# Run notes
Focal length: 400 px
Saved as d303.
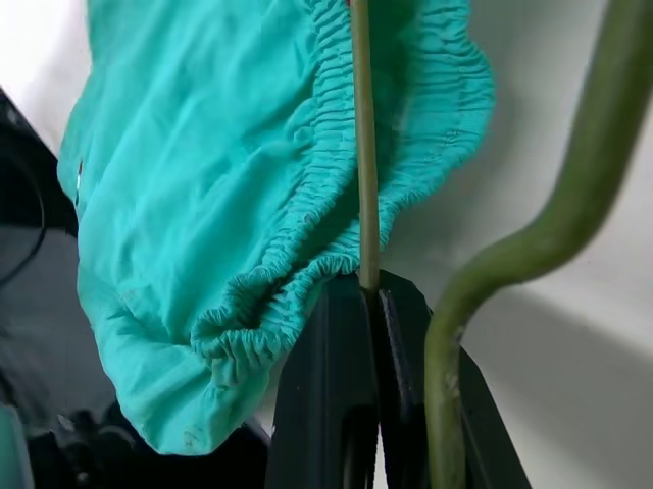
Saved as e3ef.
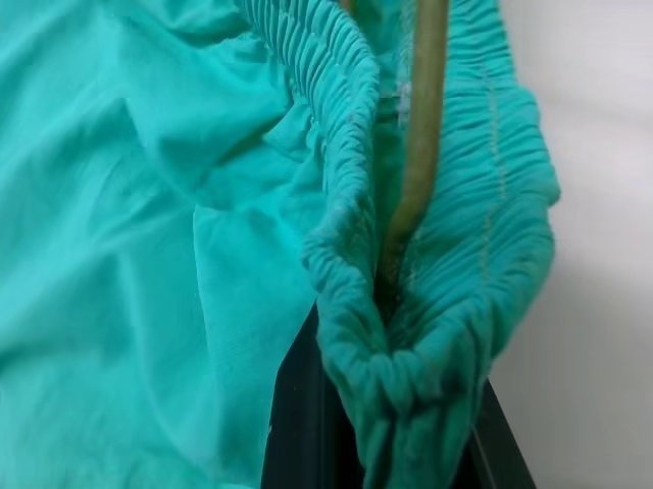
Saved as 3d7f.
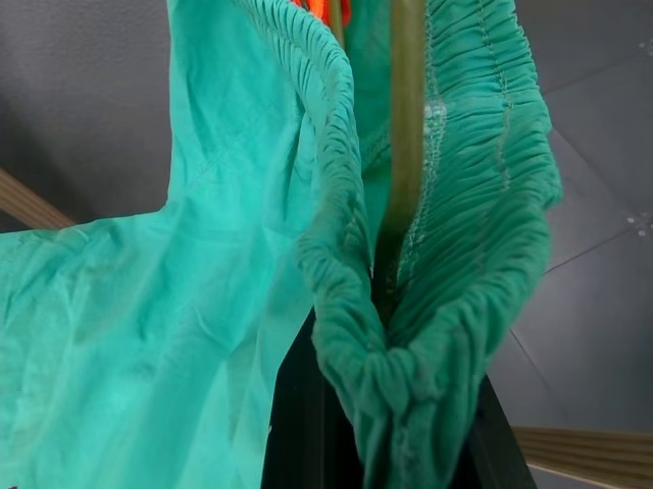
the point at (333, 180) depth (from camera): 7.4 cm
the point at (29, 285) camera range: 23.1 cm
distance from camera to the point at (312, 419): 5.9 cm
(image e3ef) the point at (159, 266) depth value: 12.1 cm
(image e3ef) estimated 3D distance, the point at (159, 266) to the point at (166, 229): 1.1 cm
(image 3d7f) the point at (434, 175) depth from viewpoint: 9.0 cm
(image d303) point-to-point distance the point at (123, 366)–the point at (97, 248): 7.7 cm
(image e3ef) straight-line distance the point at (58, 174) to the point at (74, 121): 2.0 cm
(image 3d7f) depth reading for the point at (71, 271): 23.1 cm
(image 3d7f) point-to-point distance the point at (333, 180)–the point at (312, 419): 4.0 cm
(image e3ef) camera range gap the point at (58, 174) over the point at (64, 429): 2.3 cm
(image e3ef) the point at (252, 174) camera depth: 11.5 cm
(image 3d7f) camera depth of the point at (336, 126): 8.1 cm
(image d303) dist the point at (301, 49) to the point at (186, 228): 7.3 cm
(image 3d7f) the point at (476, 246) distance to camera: 7.3 cm
